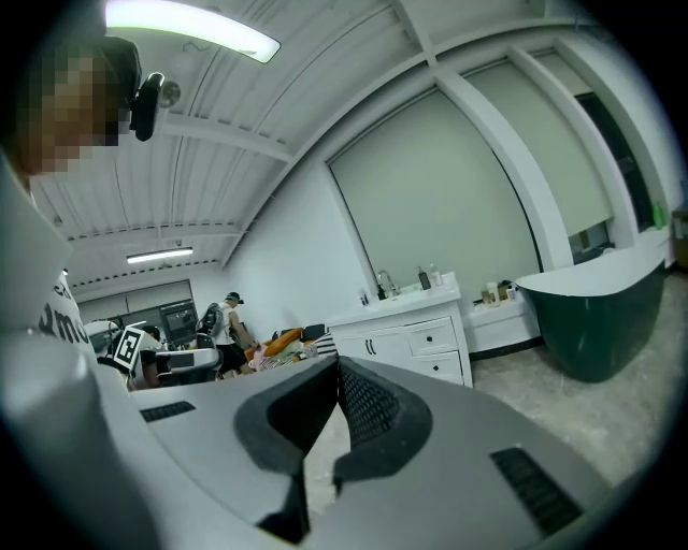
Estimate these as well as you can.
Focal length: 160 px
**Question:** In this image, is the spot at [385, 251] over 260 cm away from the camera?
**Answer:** No

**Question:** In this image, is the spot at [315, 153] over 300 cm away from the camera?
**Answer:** No

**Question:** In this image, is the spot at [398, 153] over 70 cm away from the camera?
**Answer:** Yes

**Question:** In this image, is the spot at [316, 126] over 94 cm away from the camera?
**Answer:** Yes

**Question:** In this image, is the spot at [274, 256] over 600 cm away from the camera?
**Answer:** No

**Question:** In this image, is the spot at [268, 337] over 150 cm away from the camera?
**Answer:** Yes

